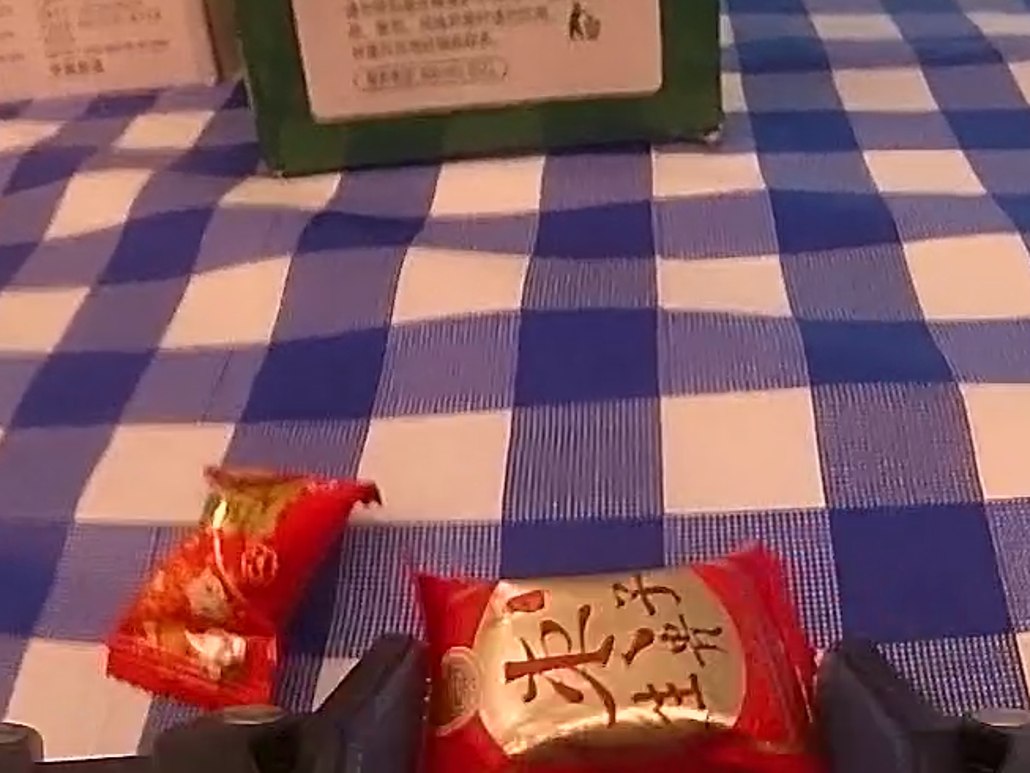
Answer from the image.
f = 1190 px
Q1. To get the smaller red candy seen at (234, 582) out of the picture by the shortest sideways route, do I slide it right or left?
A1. Left

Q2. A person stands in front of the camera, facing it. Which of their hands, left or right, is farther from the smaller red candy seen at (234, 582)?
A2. Left

